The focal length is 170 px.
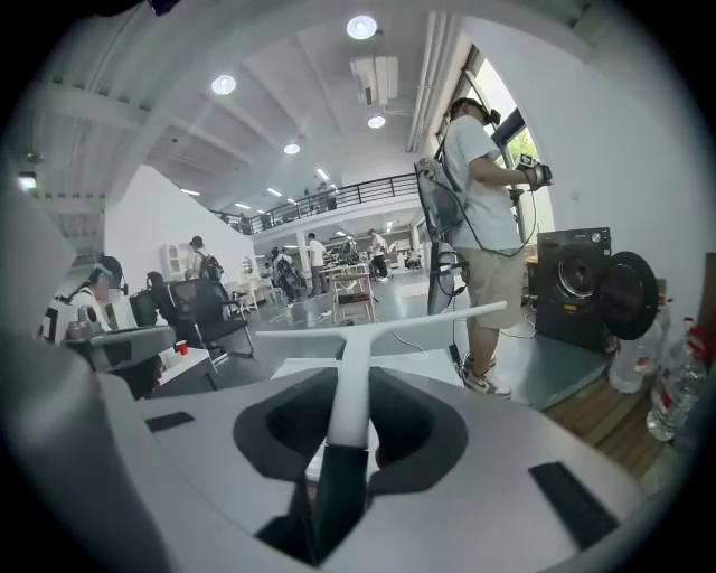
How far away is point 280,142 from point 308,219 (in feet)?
10.53

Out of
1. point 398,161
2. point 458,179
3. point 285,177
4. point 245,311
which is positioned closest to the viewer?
point 458,179

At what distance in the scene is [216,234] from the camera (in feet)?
12.07

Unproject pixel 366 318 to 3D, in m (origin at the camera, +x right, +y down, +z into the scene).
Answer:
(0.141, 0.457, 2.331)

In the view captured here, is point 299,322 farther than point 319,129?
No

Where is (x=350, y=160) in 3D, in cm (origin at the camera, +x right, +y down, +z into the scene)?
(-20.8, -474.4, 559.5)

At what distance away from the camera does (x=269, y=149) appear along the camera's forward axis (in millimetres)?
5031

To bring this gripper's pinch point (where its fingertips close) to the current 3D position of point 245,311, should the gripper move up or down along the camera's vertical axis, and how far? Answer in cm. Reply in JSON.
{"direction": "down", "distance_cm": 66.9}

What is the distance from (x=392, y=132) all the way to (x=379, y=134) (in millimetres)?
446

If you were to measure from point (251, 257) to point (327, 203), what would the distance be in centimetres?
345.2

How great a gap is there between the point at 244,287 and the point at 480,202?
17.130 feet

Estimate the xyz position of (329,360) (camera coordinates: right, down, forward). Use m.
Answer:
(-0.102, 0.289, 0.615)

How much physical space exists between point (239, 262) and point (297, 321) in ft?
10.49

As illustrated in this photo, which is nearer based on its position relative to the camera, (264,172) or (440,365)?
(440,365)

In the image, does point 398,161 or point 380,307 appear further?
point 398,161

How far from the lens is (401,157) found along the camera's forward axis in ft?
17.00

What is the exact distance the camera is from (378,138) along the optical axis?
4.98 m

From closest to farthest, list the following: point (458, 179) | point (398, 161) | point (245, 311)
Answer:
1. point (458, 179)
2. point (245, 311)
3. point (398, 161)

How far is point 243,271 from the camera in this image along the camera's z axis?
4.50 meters

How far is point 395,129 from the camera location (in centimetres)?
461.1

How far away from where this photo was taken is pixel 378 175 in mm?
5526

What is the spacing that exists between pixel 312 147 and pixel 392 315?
683.8cm

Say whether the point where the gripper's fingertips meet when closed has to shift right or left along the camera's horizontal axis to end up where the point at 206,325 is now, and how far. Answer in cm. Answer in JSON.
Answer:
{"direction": "left", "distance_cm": 163.6}

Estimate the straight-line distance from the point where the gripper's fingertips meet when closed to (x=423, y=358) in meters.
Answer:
0.52

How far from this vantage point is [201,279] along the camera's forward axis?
1590 millimetres

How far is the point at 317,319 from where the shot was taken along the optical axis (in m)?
2.71

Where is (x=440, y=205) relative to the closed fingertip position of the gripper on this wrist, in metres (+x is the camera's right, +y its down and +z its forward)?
(0.388, -0.417, 0.577)
